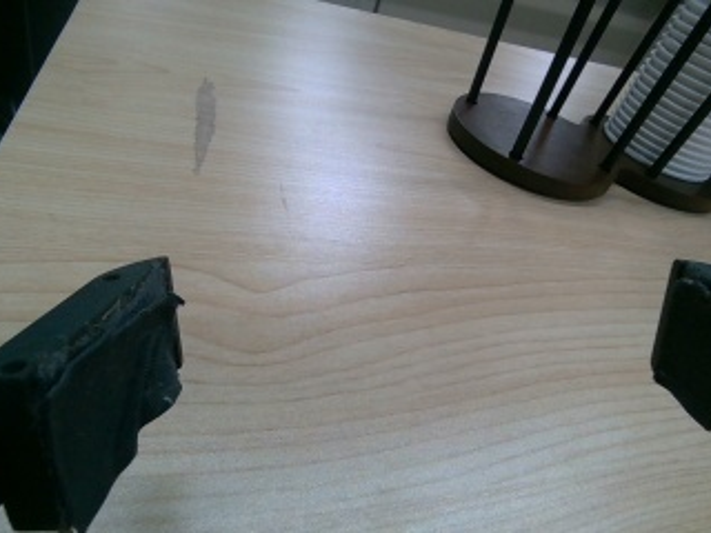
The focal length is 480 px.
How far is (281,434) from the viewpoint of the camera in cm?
12.9

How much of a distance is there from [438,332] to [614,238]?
140 millimetres

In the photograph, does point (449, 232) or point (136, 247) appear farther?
point (449, 232)

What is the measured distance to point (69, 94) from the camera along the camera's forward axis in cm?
22.3

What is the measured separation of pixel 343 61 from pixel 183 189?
0.196 metres

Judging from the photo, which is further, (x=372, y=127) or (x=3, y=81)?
(x=3, y=81)

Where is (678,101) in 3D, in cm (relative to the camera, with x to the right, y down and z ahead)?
(19.3, -9.9, 28.1)

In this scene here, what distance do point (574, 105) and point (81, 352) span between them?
0.431m

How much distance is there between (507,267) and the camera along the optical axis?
0.210 metres

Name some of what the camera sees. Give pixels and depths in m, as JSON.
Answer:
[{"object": "pale grey stain", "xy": [203, 109], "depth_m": 0.243}]

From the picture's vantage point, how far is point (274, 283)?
0.555ft

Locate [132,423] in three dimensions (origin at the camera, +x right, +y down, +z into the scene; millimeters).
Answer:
(-34, 24, 75)

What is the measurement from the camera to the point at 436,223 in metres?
0.221

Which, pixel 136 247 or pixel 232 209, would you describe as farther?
pixel 232 209

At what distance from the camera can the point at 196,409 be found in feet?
0.423

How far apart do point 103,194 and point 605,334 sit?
0.666ft

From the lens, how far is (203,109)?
243 millimetres

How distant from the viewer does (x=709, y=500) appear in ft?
0.480
